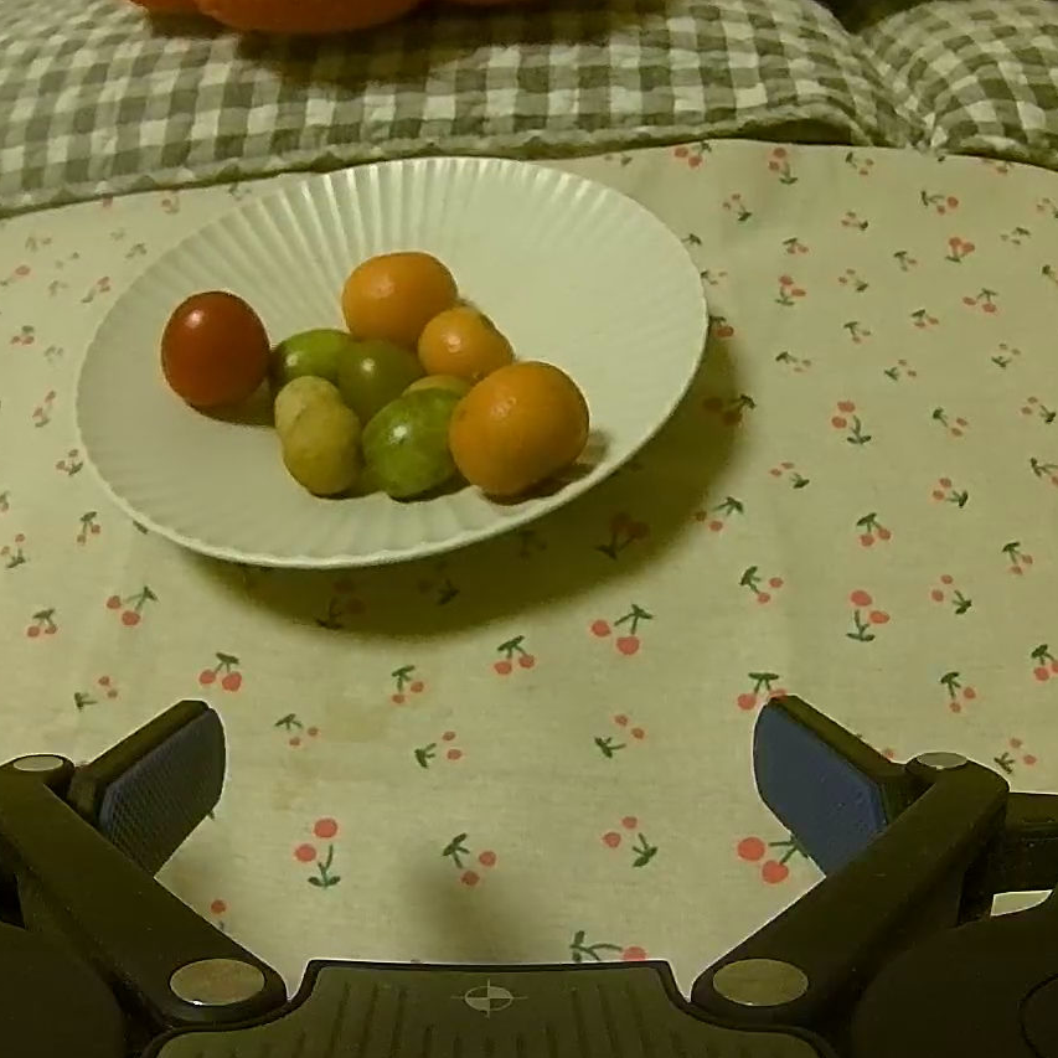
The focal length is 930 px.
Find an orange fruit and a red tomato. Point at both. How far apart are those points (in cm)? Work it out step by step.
Orange fruit: pixel (521, 423), depth ≈ 22.9 cm
Red tomato: pixel (211, 345), depth ≈ 28.7 cm
Gap in the image plane ≈ 10.3 cm
Depth gap = 28.7 − 22.9 = 5.8 cm
Straight-line distance = √(gap in the image plane² + depth gap²) = √(10.3² + 5.8²) = 11.8 cm
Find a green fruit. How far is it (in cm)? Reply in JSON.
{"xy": [368, 362], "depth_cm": 29.7}
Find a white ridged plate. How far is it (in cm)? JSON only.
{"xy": [583, 278], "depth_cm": 32.5}
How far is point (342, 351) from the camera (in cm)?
30.7
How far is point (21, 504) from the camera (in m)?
0.310
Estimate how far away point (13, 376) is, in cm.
36.5
